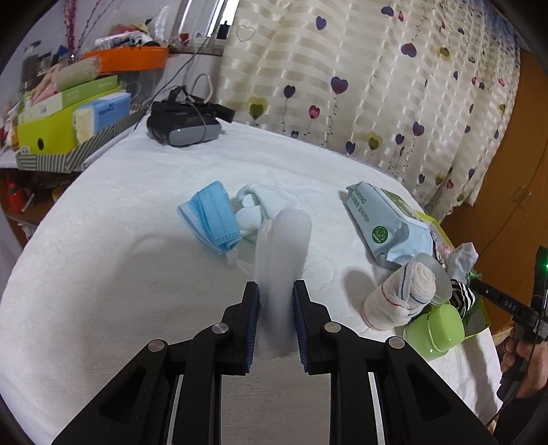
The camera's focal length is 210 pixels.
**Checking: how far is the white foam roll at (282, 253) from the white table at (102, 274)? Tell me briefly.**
16 centimeters

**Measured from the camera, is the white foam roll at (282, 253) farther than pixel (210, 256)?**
no

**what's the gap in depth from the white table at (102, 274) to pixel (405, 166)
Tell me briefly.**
68 centimeters, approximately.

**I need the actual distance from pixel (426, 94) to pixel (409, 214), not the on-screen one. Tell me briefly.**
About 78 centimeters.

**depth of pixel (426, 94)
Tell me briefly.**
Close to 56 centimeters.

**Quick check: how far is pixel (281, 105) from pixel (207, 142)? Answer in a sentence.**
I get 33 centimeters.

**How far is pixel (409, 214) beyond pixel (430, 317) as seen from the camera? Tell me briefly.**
9 centimeters.

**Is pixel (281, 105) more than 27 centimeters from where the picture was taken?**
yes

